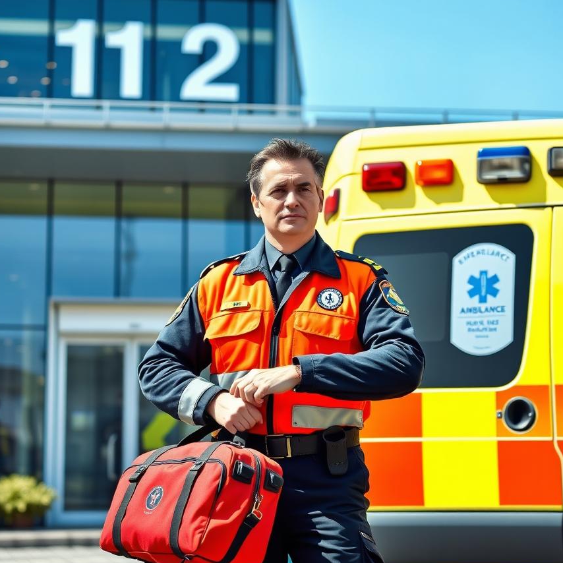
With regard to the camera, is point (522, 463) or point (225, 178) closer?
point (522, 463)

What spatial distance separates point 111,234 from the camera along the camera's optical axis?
55.4ft

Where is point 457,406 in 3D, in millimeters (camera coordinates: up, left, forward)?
(-503, -707, 4070)

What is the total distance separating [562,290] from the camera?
410cm

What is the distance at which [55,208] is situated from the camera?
16.9 metres

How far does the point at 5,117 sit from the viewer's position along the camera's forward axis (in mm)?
15429

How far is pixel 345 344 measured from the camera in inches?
109

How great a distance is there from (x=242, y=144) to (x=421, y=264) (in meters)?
11.6

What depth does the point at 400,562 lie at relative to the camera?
13.1 feet

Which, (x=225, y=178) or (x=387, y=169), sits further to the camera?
(x=225, y=178)

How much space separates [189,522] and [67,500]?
45.4 ft

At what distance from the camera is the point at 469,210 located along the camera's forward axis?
4.29m

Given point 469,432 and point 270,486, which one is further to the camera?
point 469,432

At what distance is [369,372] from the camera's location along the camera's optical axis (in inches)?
102

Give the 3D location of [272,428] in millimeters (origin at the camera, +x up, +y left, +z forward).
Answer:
(-388, 24, 2681)

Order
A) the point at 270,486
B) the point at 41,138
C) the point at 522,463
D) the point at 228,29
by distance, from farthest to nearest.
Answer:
the point at 228,29, the point at 41,138, the point at 522,463, the point at 270,486

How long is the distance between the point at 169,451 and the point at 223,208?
1474 centimetres

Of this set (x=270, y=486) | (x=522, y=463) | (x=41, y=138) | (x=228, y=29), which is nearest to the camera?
(x=270, y=486)

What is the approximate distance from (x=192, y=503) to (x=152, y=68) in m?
17.5

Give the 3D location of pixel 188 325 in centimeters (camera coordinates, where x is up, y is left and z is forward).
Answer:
(-13, 27, 292)

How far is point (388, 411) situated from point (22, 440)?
508 inches

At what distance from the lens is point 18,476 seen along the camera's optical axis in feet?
50.3

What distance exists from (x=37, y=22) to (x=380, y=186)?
52.9ft
